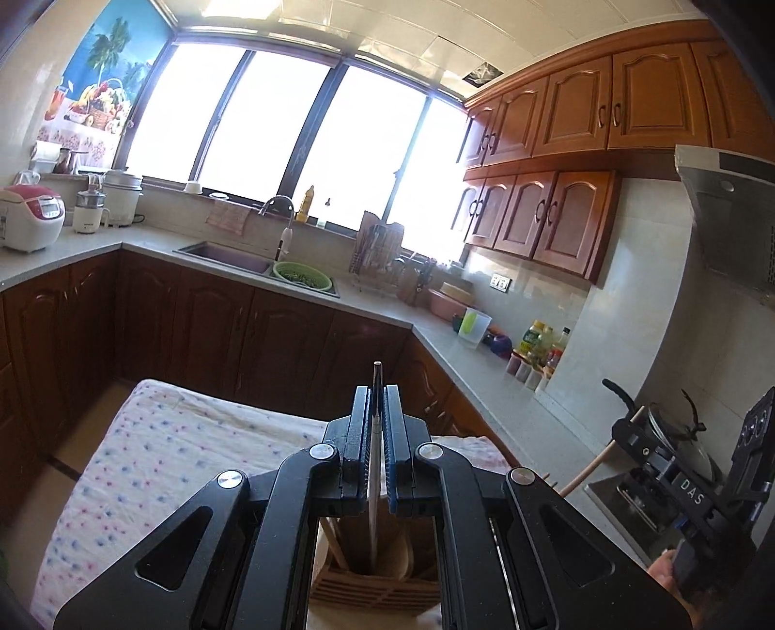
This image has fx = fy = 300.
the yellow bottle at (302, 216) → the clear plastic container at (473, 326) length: 1113 mm
